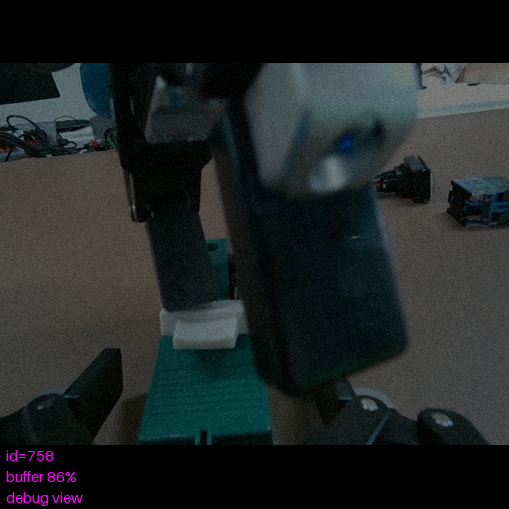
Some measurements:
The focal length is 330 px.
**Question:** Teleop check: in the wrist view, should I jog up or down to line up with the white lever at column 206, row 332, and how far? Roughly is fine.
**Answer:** Up: 31 mm

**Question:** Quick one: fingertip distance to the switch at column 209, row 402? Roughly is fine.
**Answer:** 51 mm

